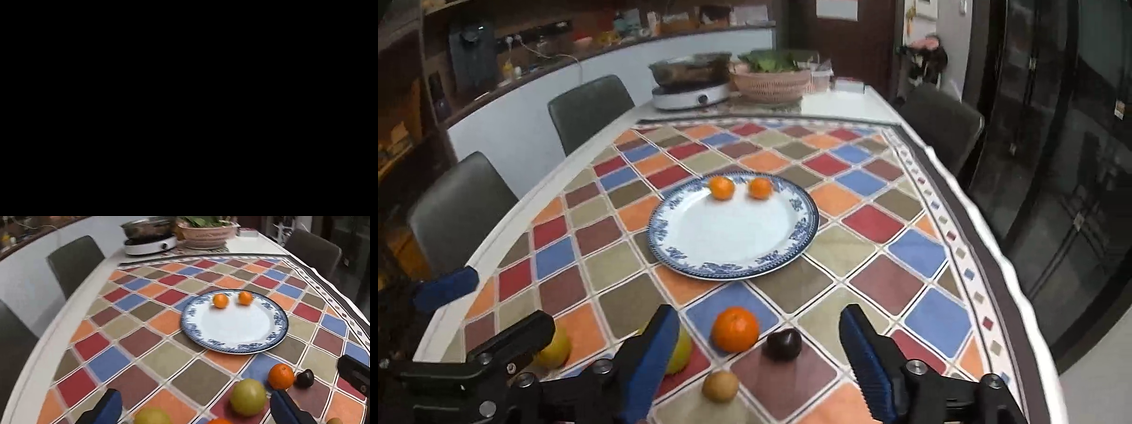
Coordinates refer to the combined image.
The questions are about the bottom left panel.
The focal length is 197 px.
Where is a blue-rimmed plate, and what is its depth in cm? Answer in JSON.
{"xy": [275, 340], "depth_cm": 32.5}
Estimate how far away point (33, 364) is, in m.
0.33
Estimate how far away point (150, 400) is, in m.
0.27
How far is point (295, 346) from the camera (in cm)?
33.2
